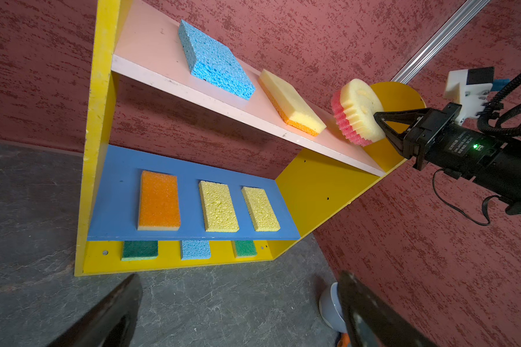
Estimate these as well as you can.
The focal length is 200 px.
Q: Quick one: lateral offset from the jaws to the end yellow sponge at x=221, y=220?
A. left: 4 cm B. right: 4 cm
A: A
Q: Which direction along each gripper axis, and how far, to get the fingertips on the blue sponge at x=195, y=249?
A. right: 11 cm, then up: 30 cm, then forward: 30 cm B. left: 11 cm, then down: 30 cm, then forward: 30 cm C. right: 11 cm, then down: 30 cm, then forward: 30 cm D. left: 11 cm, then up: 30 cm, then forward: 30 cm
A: B
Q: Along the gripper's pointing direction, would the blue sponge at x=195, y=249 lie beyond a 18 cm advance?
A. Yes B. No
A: A
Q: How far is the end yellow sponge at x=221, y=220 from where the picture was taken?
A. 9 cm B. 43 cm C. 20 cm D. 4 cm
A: B
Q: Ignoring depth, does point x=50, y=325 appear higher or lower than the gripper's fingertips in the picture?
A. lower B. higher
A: A
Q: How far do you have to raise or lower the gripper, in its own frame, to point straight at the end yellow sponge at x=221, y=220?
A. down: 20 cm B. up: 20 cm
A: A
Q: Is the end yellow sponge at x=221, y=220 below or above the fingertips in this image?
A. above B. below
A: A
